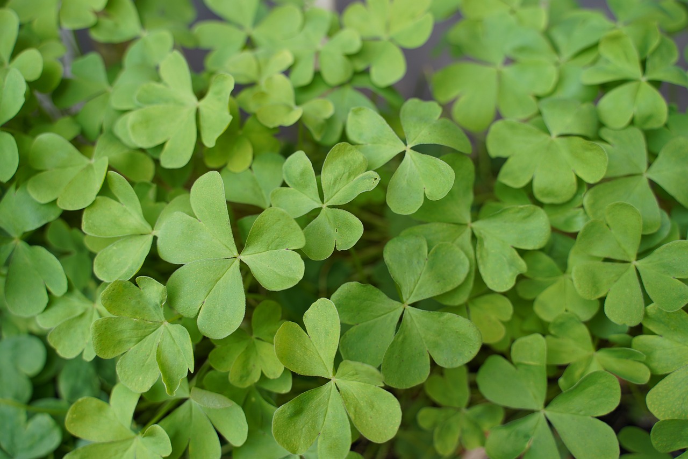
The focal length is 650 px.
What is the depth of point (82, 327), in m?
0.108
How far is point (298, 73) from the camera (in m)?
0.122
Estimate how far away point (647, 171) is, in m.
0.110
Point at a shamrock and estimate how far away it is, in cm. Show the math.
Pixel: (222, 257)
Opposite edges: (169, 292), (288, 216)
Size in the image = √((288 - 169)² + (292 - 216)²) = 141 px
Real size ≈ 2.1 cm
Distance from the camera = focal length × real size / size in the image = 650 × 2.1 / 141 = 9.7 cm
